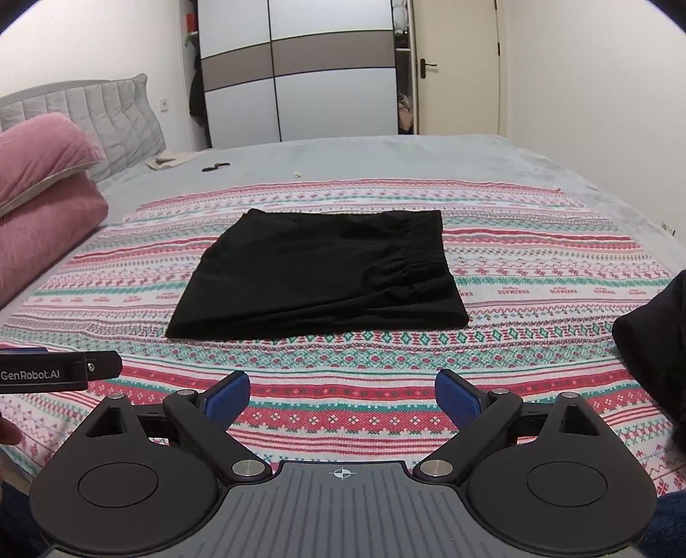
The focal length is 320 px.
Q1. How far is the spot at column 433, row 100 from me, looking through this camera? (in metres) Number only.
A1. 2.057

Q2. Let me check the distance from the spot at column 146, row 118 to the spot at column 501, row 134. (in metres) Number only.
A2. 2.542

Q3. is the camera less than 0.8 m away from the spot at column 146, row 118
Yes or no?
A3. No

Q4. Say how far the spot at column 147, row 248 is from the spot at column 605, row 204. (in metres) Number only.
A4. 0.952

